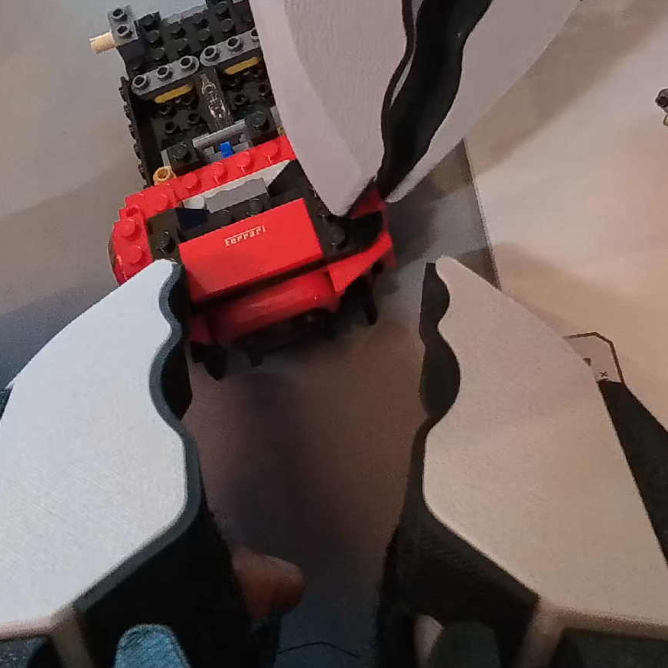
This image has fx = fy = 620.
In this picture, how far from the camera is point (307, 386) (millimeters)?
About 160 millimetres.

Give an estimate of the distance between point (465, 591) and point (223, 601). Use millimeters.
About 62 millimetres.

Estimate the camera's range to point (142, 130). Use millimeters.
About 185 millimetres.

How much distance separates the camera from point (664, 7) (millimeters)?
About 180 millimetres.

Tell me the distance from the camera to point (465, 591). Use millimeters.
About 71 millimetres.

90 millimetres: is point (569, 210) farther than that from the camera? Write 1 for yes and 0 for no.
1

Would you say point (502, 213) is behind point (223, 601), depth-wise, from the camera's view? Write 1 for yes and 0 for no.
1

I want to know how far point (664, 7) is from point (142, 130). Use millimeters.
About 159 millimetres.

